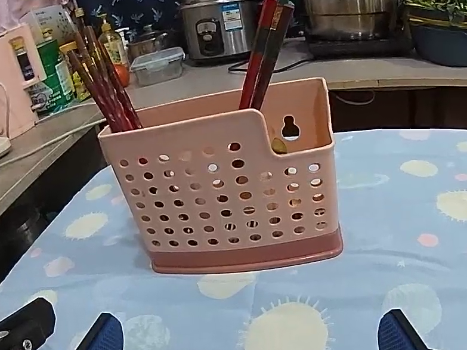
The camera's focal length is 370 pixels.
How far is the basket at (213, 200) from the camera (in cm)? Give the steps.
True span ~ 17.9 cm
Edge pixels: (126, 199), (334, 165)
Span in the image = sqrt((334 - 126)**2 + (199 - 165)**2) = 211 px
Depth = focal length * true span / span in the image = 370 * 17.9 / 211 = 31.4 cm
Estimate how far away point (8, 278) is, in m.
0.390
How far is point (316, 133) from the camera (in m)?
0.319
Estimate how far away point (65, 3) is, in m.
1.123
